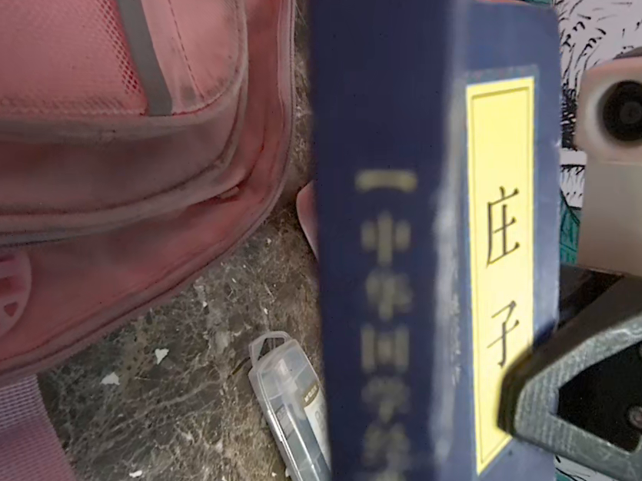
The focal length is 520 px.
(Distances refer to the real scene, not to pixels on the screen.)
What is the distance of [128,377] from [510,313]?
179 mm

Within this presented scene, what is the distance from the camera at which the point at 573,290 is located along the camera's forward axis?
179 mm

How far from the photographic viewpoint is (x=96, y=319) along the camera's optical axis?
7.66 inches

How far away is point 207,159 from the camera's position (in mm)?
227

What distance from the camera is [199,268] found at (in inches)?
8.85

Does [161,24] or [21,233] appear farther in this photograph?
[161,24]

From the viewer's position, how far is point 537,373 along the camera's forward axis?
135 mm

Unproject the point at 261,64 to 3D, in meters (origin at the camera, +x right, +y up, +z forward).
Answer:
(-0.027, 0.079, 0.262)

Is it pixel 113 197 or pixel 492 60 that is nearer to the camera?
pixel 492 60

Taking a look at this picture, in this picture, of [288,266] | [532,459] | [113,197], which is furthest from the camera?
[288,266]

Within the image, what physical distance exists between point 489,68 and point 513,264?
1.84 inches

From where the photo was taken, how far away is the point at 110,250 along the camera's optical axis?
0.205 m

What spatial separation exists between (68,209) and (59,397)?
8.1cm

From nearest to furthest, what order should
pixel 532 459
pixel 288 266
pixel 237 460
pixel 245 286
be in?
pixel 532 459
pixel 237 460
pixel 245 286
pixel 288 266

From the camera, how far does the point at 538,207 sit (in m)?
0.134

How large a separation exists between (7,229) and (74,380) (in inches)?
3.43

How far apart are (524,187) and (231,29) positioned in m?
0.151

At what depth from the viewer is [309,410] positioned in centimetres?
31.0

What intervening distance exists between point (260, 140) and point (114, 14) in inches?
3.22

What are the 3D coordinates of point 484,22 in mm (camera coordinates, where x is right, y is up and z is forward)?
(36, 44, 111)

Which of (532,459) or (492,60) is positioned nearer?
(492,60)

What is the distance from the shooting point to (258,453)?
296 mm

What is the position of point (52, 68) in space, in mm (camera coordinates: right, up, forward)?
(-78, 47, 167)
